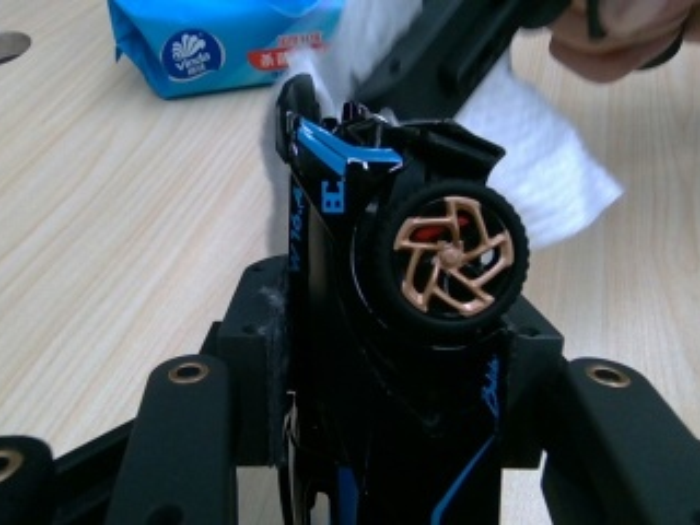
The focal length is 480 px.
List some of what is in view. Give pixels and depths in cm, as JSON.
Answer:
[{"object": "toy car", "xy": [388, 252], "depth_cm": 6.8}]

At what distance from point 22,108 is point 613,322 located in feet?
1.131

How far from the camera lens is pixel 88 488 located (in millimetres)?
61

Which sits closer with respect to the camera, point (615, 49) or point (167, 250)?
point (615, 49)

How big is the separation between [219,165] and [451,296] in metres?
0.209

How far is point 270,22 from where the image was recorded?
0.260m

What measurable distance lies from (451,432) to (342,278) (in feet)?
0.093

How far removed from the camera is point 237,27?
25.8 centimetres

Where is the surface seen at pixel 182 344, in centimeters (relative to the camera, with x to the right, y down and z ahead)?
(-6.8, 3.3, 19.0)

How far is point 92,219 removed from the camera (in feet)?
0.753

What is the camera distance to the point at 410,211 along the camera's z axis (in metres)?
0.068

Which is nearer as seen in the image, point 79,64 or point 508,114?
point 508,114

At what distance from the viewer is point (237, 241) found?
0.729 feet

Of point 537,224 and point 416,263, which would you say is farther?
point 537,224

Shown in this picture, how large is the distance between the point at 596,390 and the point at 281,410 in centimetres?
4.6

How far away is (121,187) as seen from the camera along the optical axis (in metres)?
0.243

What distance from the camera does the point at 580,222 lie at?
127 mm

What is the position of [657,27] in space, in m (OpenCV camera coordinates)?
(0.099, -0.076, 0.157)
